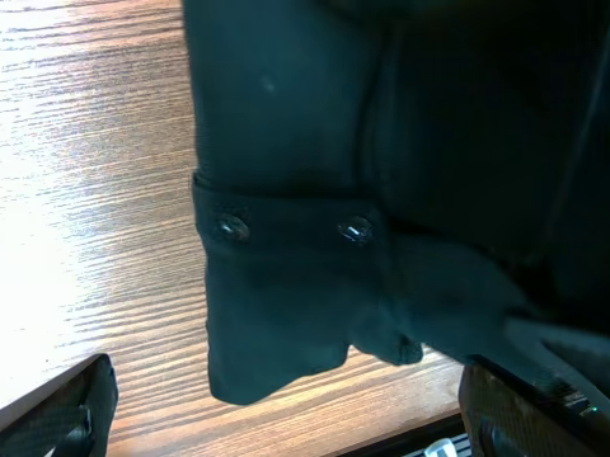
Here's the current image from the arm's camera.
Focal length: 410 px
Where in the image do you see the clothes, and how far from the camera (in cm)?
(280,305), 18.2 cm

